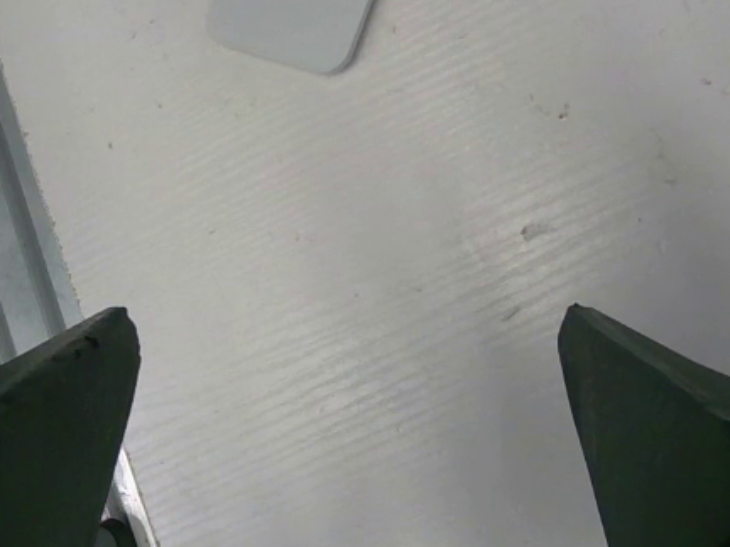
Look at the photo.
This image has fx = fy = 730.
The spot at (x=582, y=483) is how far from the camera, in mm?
Approx. 258 mm.
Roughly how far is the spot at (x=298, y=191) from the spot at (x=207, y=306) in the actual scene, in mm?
Approx. 61 mm.
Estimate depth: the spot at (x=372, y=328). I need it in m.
Approx. 0.281 m.
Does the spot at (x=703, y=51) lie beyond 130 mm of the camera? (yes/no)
Yes.
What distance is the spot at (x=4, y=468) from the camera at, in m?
Approx. 0.094 m.
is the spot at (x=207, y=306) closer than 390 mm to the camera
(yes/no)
Yes.
